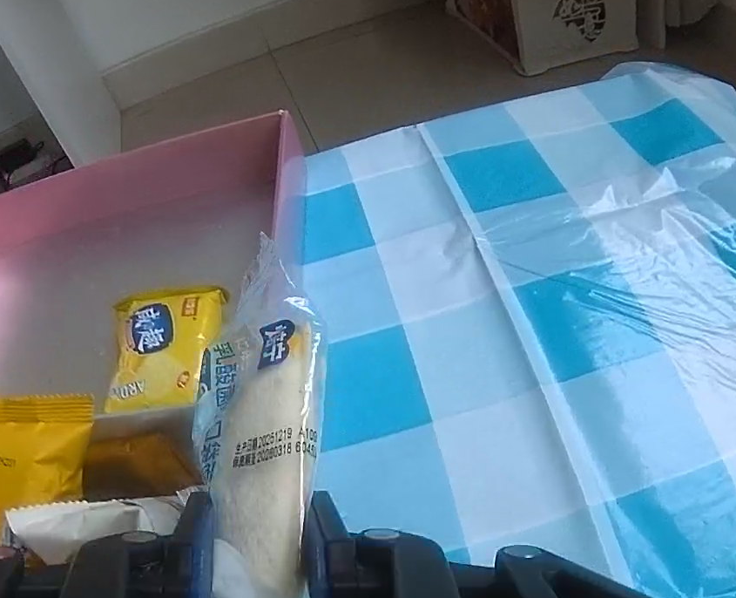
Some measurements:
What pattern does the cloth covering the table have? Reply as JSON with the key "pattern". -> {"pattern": "checkered"}
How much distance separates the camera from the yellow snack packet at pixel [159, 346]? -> About 28.4 cm.
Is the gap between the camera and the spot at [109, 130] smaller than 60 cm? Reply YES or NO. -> NO
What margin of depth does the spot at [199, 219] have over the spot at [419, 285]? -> Roughly 6.6 cm farther from the camera.
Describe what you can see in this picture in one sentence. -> A gripper holds a clear-wrapped snack beside a pink-sided box of other packets, on a table with a blue and white cover.
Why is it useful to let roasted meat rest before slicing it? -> Resting helps the meat keep more of its juices when it is cut.
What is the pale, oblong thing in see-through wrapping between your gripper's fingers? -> A packaged bread or cake snack
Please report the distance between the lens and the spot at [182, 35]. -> About 117.5 cm from the camera.
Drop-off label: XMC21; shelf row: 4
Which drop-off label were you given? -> XMC21
